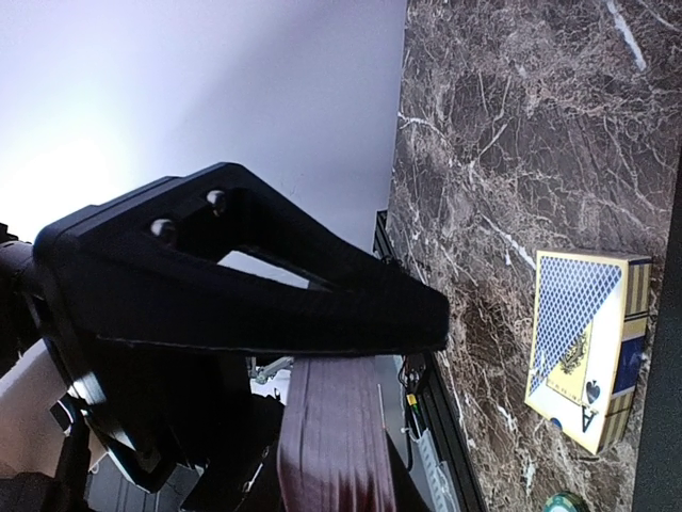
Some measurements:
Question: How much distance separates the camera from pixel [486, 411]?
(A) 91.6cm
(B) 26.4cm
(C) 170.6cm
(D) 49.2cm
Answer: B

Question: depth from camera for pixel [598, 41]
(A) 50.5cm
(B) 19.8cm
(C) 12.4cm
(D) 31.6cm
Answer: C

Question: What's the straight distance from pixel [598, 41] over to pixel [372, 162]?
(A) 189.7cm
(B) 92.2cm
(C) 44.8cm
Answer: C

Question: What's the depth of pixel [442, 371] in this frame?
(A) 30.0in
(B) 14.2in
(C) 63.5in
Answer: B

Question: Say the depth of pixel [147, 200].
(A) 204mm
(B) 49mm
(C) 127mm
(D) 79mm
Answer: D

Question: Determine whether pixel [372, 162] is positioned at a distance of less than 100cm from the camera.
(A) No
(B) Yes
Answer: B

